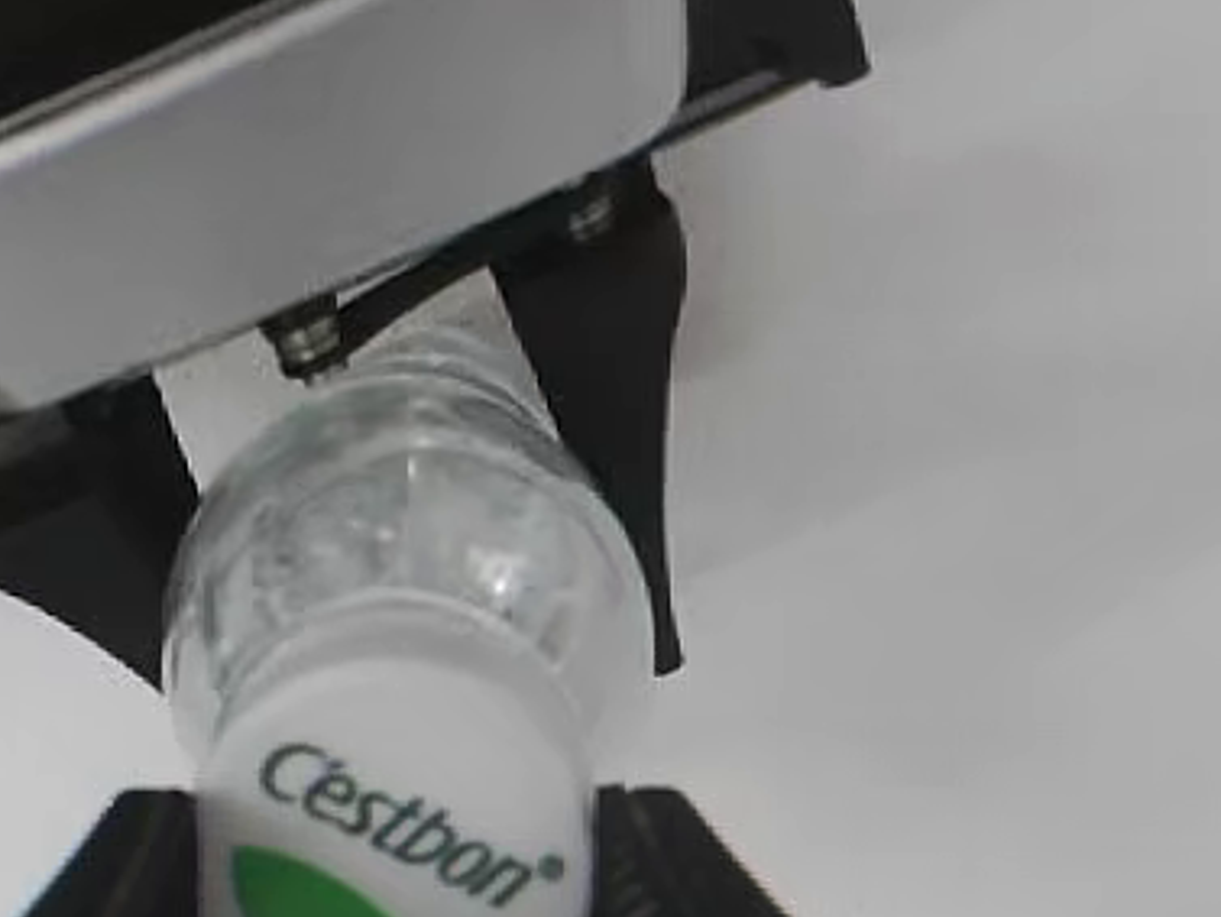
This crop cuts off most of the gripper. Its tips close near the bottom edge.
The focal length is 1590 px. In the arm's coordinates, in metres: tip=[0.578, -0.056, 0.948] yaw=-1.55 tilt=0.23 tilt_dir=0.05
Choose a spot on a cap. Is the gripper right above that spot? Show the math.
Cap: at (383, 899)
Where the gripper would land: (400, 912)
Offset right in the picture ≈ -0.002 m
Offset up in the picture ≈ 0.002 m
Picture right, in the arm's axes = (cos(yaw), sin(yaw)) = (cos(-1.55), sin(-1.55)) = (0.021, -1.000)
Picture up, in the arm's axes = (-sin(yaw), cos(yaw)) = (1.000, 0.021)
Move = offset right × picture right + offset up × picture up = -0.002 × (0.021, -1.000) + 0.002 × (1.000, 0.021) = (0.002, 0.002) m
Goal = tip + move = (0.578, -0.056) + (0.002, 0.002) = (0.580, -0.054) m
Length of the move = √(0.002² + 0.002²) = 0.003 m
Lined up (within 0.02 m)? 0.003 < 0.02, so yes
